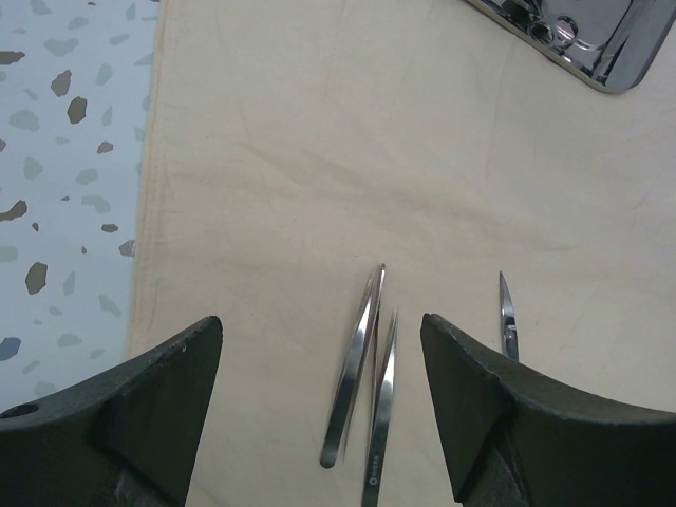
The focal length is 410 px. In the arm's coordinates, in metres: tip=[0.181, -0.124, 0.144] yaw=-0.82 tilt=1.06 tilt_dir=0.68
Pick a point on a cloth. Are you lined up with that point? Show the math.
Cloth: at (297, 158)
Spot straight below the gripper: (305, 334)
Error right in the image ≈ -0.009 m
Error up in the image ≈ 0.124 m
Image right, in the arm's axes = (cos(yaw), sin(yaw)) = (cos(-0.82), sin(-0.82)) = (0.682, -0.731)
Image up, in the arm's axes = (-sin(yaw), cos(yaw)) = (0.731, 0.682)
Move = error right × image right + error up × image up = -0.009 × (0.682, -0.731) + 0.124 × (0.731, 0.682) = (0.085, 0.091) m
Goal = tip + move = (0.181, -0.124) + (0.085, 0.091) = (0.266, -0.033) m
Length of the move = √(0.085² + 0.091²) = 0.125 m
Lined up (within 0.02 m)? 0.125 ≥ 0.02, so no
